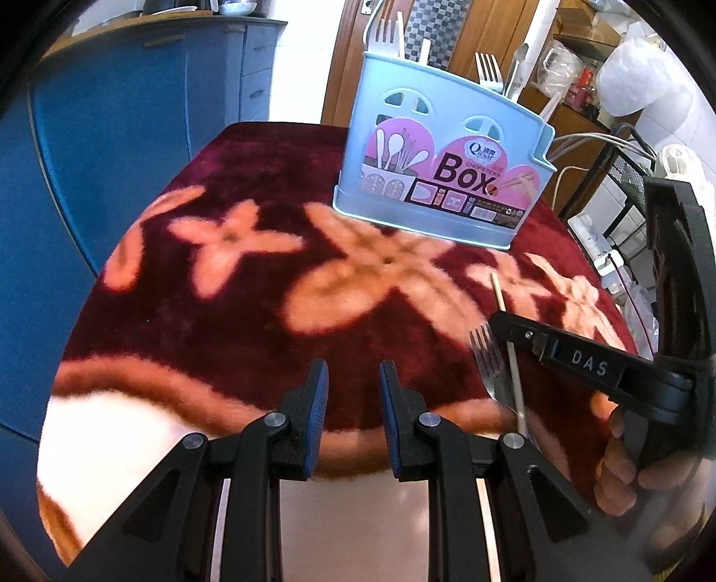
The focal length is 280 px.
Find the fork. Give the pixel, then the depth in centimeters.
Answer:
[491, 361], 16.4 centimeters

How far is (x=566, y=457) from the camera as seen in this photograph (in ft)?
0.419

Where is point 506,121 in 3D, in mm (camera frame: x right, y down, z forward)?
(112, -133, 152)

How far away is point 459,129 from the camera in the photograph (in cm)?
16.3

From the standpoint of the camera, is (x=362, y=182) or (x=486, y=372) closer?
(x=486, y=372)

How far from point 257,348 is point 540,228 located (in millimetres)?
394

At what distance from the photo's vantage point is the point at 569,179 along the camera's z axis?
641 mm

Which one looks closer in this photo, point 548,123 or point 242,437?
point 242,437

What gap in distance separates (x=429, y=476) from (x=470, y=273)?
7.02 inches

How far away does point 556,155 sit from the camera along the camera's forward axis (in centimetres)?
37.4

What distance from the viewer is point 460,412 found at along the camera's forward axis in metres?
0.140

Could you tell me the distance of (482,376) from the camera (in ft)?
0.514

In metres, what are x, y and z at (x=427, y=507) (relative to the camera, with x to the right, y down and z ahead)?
(0.035, 0.104, 0.105)

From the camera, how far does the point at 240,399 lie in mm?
121

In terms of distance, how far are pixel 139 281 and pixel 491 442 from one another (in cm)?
20.3

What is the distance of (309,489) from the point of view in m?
0.103

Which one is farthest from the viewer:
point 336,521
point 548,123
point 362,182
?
point 548,123

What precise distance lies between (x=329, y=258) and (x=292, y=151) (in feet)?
0.631
